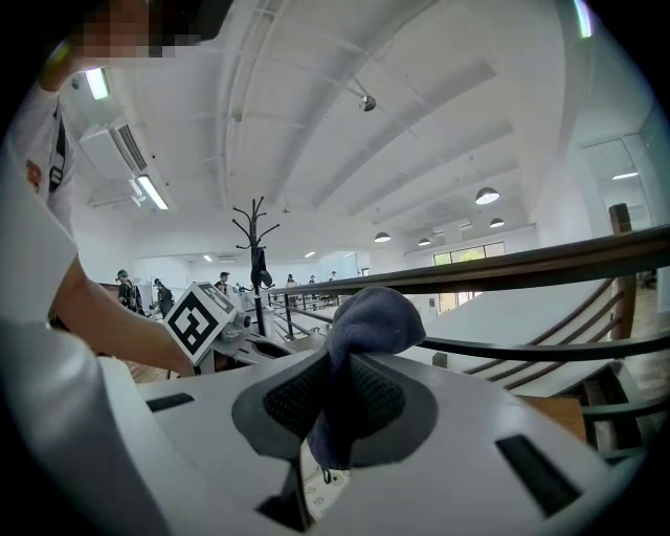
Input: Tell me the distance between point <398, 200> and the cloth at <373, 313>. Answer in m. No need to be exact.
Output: around 6.3 m
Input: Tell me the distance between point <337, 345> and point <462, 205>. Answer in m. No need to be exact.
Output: around 7.5 m
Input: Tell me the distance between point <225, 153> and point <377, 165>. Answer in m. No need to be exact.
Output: around 3.8 m
